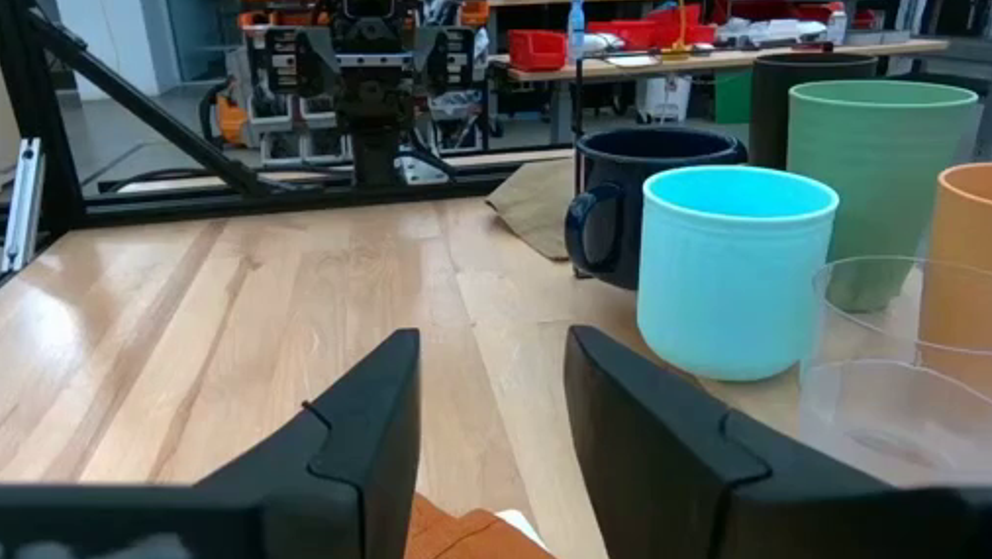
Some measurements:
What is the distance that the fingertips are from the light blue mug at [738, 220]? No need to be exact. Answer in a sentence.
The fingertips are 20 centimeters from the light blue mug at [738, 220].

How far the fingers are from the navy mug at [608, 175]? No need to be exact. Tell me briefly.
roughly 30 centimeters

How far laterally do the gripper fingers have to travel to be aligned with the green cup? No need to be exact. Tell me briefly.
Approximately 22 centimeters to the right.

how far till the fingertips are even with the green cup
No need to be exact. Answer in a sentence.
That'd be 23 centimeters.

